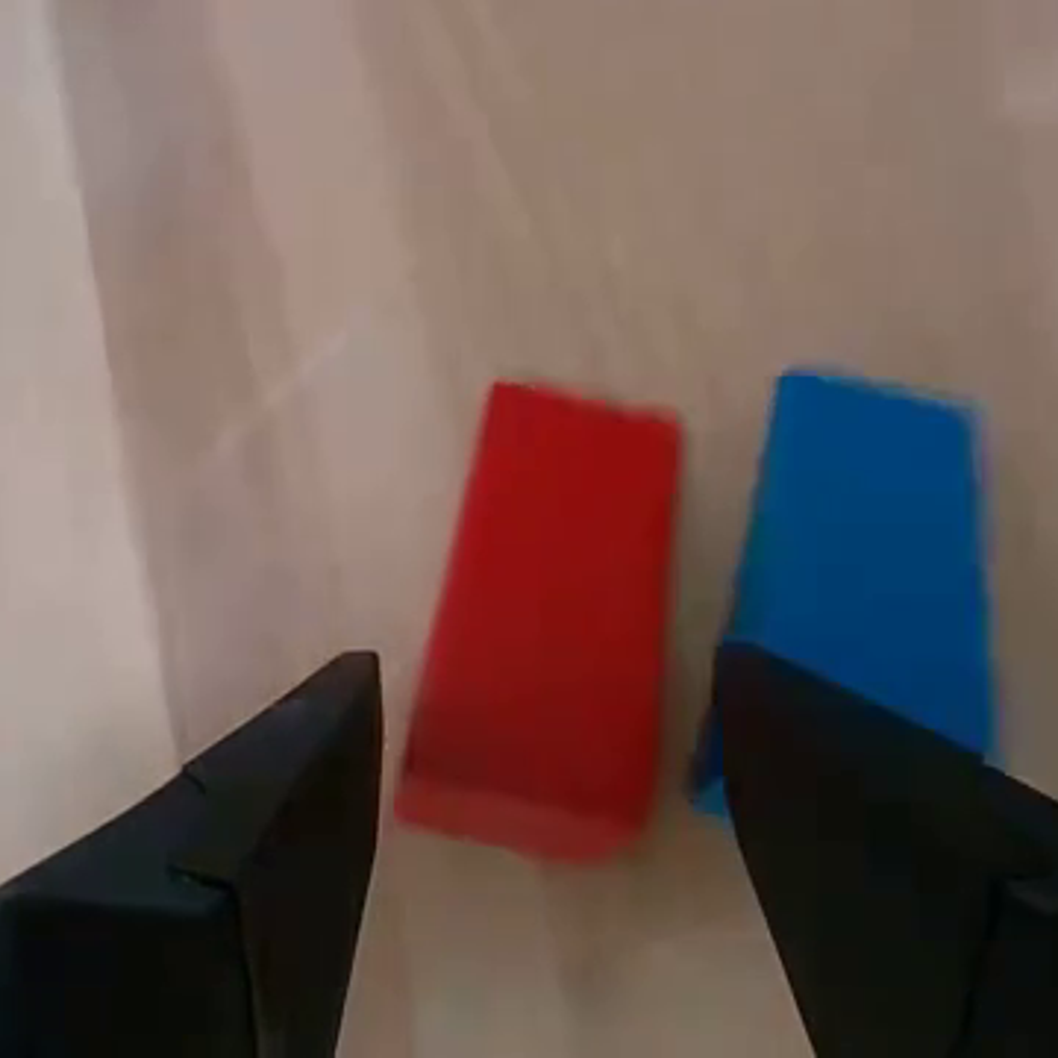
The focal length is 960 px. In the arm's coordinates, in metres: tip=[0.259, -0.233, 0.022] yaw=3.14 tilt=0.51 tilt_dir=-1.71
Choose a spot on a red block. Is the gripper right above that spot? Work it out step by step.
Red block: at (548, 624)
Going straight down, the gripper lands at: (526, 705)
Error right in the image: about 0.003 m
Error up in the image: about 0.010 m
Image right, in the arm's axes = (cos(yaw), sin(yaw)) = (cos(3.14), sin(3.14)) = (-1.000, 0.002)
Image up, in the arm's axes = (-sin(yaw), cos(yaw)) = (-0.002, -1.000)
Move = error right * image right + error up * image up = 0.003 * (-1.000, 0.002) + 0.010 * (-0.002, -1.000) = (-0.003, -0.010) m
New position = tip + move = (0.259, -0.233) + (-0.003, -0.010) = (0.256, -0.243) m
Length of the move = sqrt((-0.003)^2 + (-0.010)^2) = 0.010 m
Lined up (within 0.02 m)? 0.010 < 0.02, so yes
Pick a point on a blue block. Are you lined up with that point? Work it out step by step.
Blue block: at (853, 583)
Going straight down, the gripper lands at: (526, 705)
Error right in the image: about 0.042 m
Error up in the image: about 0.015 m
Image right, in the arm's axes = (cos(yaw), sin(yaw)) = (cos(3.14), sin(3.14)) = (-1.000, 0.002)
Image up, in the arm's axes = (-sin(yaw), cos(yaw)) = (-0.002, -1.000)
Move = error right * image right + error up * image up = 0.042 * (-1.000, 0.002) + 0.015 * (-0.002, -1.000) = (-0.042, -0.015) m
New position = tip + move = (0.259, -0.233) + (-0.042, -0.015) = (0.217, -0.248) m
Length of the move = sqrt((-0.042)^2 + (-0.015)^2) = 0.045 m
Lined up (within 0.02 m)? 0.045 >= 0.02, so no
